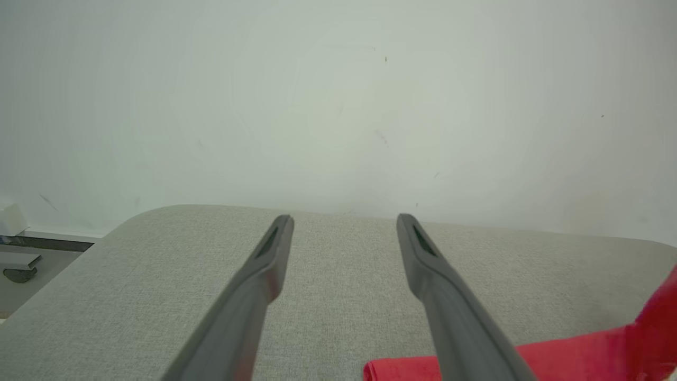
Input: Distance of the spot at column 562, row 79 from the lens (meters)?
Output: 0.562 m
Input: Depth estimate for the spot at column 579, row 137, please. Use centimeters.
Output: 62.3 cm
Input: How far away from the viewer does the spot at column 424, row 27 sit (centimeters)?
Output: 51.7 cm
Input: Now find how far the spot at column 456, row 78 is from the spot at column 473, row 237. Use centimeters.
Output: 36.7 cm
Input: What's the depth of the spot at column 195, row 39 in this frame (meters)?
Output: 0.522 m
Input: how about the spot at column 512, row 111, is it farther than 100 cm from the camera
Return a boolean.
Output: false
